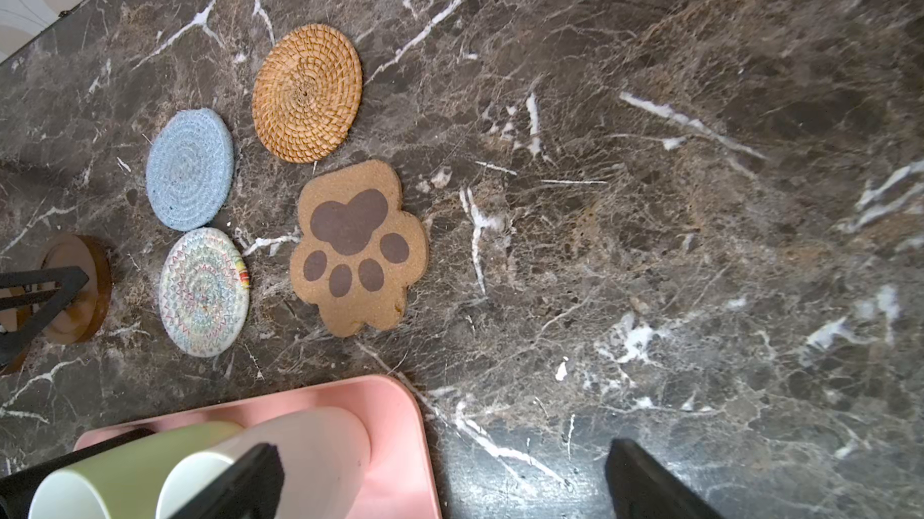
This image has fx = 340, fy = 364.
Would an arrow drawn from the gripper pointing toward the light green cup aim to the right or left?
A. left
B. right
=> A
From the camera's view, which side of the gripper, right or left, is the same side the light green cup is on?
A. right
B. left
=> B
